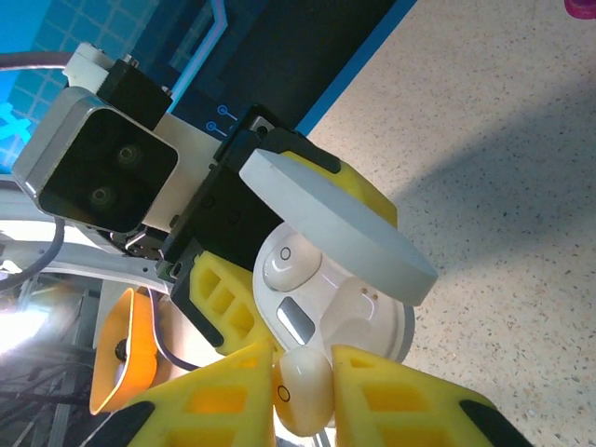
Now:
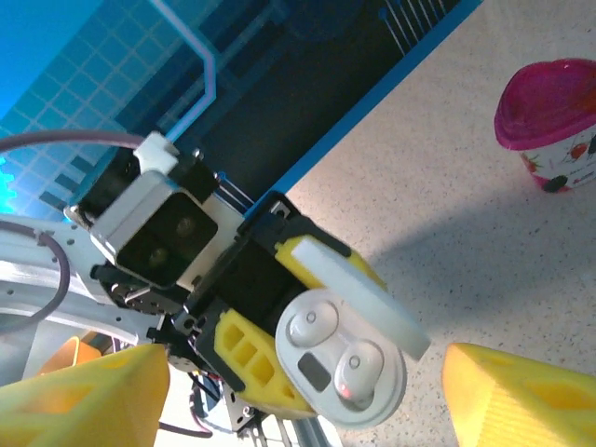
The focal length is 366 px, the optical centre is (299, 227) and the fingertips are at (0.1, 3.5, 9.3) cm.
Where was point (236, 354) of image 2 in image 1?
[212, 303]
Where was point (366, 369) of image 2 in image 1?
[354, 315]
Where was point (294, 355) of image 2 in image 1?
[273, 301]
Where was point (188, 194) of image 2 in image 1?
[118, 112]
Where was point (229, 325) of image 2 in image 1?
[204, 270]
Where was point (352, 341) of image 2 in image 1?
[338, 281]
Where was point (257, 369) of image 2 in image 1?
[236, 319]
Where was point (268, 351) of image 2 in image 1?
[247, 297]
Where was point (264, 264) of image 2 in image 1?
[246, 193]
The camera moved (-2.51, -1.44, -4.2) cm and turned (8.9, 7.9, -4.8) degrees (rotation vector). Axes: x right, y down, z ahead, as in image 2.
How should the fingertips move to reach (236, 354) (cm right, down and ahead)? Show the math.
Same point in image 1: (212, 303)
Lens distortion: small
Without the rotation = (212, 303) rotated by (-8.9, -7.9, 4.8) degrees = (142, 359)
Disparity in x = 142 - 236 = -94 px
Pixels from centre = 142 - 299 = -157 px
Depth = (focal length · move right - pixels from centre · move ahead) / disparity = (366 · (-2.51) - (-157) · (-4.2)) / (-94) = (-918.66 - 659.4) / (-94) = -1578.06 / (-94) = 16.8 cm
Right of the camera = (x - centre x) · depth / focal length = (236 - 299) · 16.8 / 366 = -2.9 cm
Down from the camera = (y - centre y) · depth / focal length = (354 - 227) · 16.8 / 366 = 5.8 cm
Offset = (right, down, depth) - fingertips = (-2.9, 5.8, 16.8) - (0.1, 3.5, 9.3) = (-3.0, 2.3, 7.5) cm
Between the fingers? no
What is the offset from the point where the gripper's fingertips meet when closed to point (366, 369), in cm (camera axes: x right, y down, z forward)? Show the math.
Same point in image 1: (354, 315)
Lens distortion: small
Without the rotation = (354, 315) rotated by (-8.9, -7.9, 4.8) degrees = (294, 379)
Disparity in x = 294 - 366 = -72 px
Pixels from centre = 294 - 299 = -5 px
Depth = (focal length · move right - pixels from centre · move ahead) / disparity = (366 · (-2.51) - (-5) · (-4.2)) / (-72) = (-918.66 - 21) / (-72) = -939.66 / (-72) = 13.1 cm
Right of the camera = (x - centre x) · depth / focal length = (366 - 299) · 13.1 / 366 = 2.4 cm
Down from the camera = (y - centre y) · depth / focal length = (369 - 227) · 13.1 / 366 = 5.1 cm
Offset = (right, down, depth) - fingertips = (2.4, 5.1, 13.1) - (0.1, 3.5, 9.3) = (2.3, 1.6, 3.8) cm
Between the fingers? no
